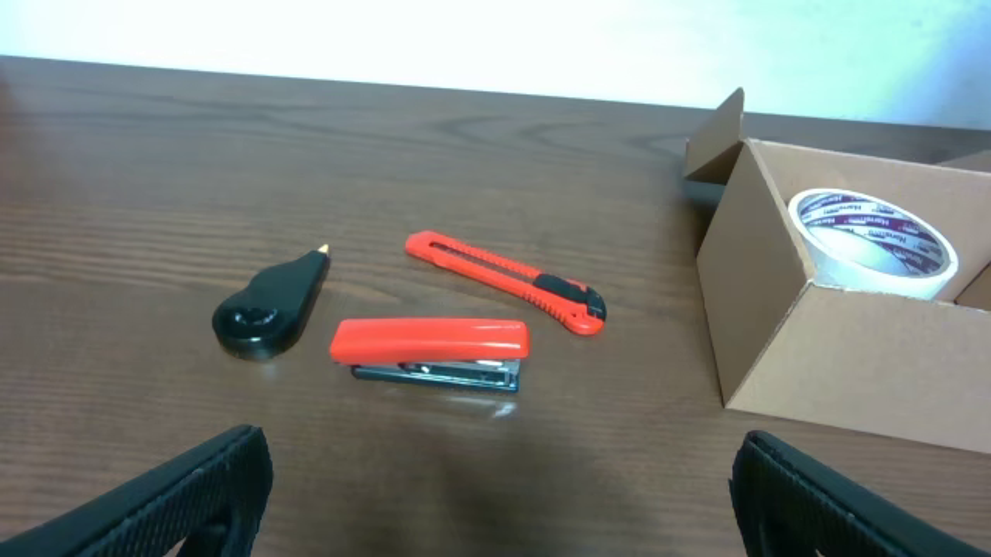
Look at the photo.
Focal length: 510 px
> Sideways, where's the red box cutter seen at (x=565, y=299) compared to the fingertips (millimeters)? Reply in plain English.
Looks like 42 mm to the right.
> From the camera, how far is the roll seen at (x=878, y=249) (millimeters)? Reply in plain English.
286 mm.
> find the forward offset of the red box cutter seen at (x=565, y=299) from the fingertips along the tool axis
[millimeters] Reply in plain English.
Estimated 210 mm.
> Should the hand be moved left or right to match up with the roll seen at (x=878, y=249)? Reply in plain English.
I'd say right.
